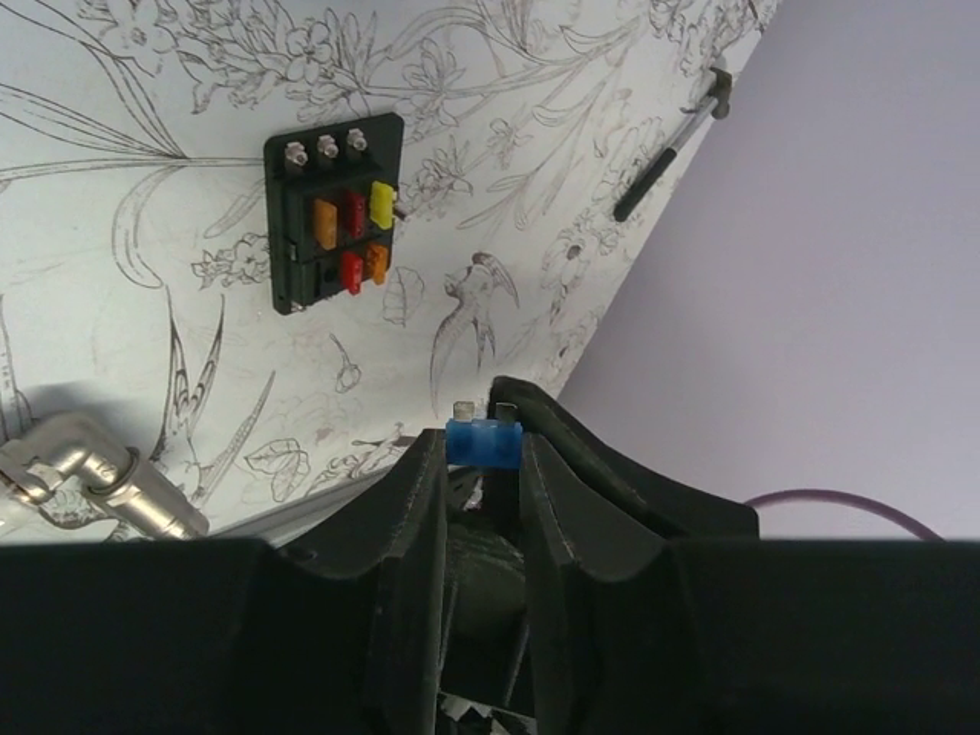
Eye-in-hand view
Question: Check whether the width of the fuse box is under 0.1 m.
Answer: yes

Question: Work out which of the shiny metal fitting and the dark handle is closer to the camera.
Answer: the shiny metal fitting

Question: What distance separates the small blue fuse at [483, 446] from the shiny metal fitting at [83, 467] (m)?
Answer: 0.17 m

